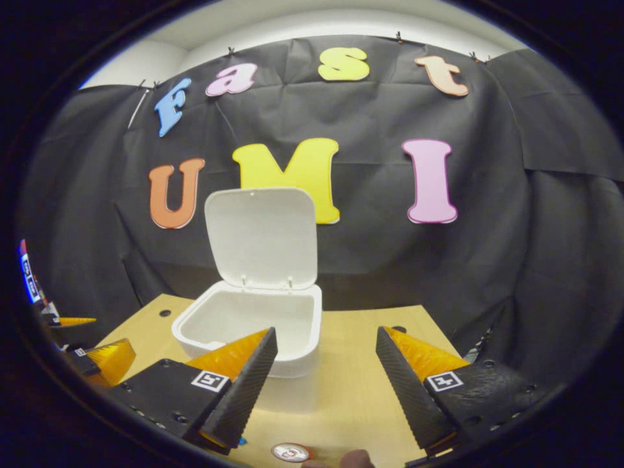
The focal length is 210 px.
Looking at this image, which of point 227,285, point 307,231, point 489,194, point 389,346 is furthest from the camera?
point 489,194

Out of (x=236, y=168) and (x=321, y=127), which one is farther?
(x=236, y=168)

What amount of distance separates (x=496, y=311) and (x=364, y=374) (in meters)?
0.645

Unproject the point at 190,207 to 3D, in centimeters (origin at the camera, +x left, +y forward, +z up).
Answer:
(46.5, 68.5, 11.9)

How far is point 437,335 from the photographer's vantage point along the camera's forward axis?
18.99 inches

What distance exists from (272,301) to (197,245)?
50.8cm

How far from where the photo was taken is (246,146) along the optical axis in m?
0.627

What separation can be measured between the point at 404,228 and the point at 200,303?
0.565 m

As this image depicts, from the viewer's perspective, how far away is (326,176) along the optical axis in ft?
1.993

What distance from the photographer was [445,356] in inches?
3.03

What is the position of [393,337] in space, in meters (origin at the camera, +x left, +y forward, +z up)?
(-0.053, 0.114, -0.078)

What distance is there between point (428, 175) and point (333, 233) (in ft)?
1.173

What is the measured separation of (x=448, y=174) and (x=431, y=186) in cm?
7.8

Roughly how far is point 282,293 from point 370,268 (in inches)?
14.38

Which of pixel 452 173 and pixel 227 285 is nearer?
pixel 227 285

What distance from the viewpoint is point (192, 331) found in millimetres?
238

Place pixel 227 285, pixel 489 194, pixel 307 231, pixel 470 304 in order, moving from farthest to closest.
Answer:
pixel 470 304
pixel 489 194
pixel 227 285
pixel 307 231

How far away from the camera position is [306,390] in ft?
0.695

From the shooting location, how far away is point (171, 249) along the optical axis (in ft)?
2.345

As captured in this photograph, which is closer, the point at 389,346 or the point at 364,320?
the point at 389,346

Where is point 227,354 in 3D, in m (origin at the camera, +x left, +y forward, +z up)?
(0.053, 0.097, -0.081)

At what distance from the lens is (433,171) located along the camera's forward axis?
0.511m

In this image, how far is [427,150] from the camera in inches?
20.03
